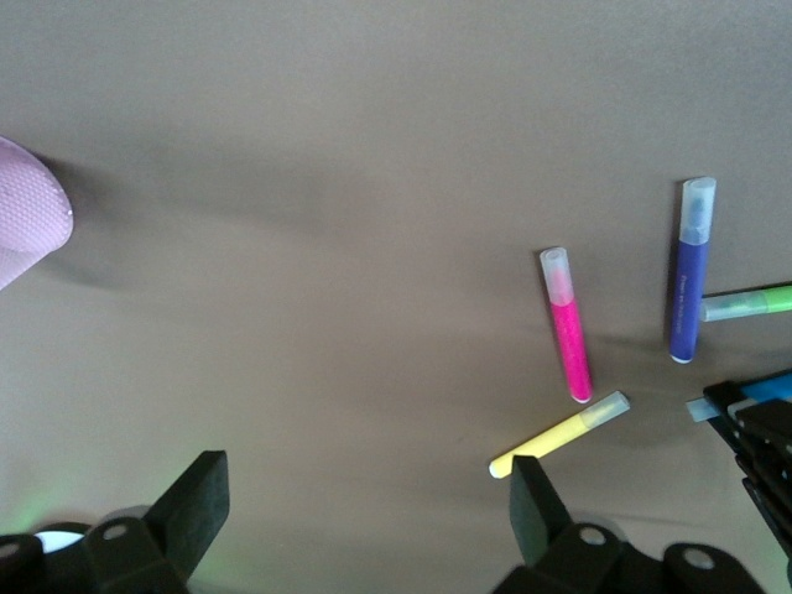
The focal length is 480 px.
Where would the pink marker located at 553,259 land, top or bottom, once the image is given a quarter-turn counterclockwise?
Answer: top
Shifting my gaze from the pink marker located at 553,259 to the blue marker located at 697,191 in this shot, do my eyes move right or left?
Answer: right
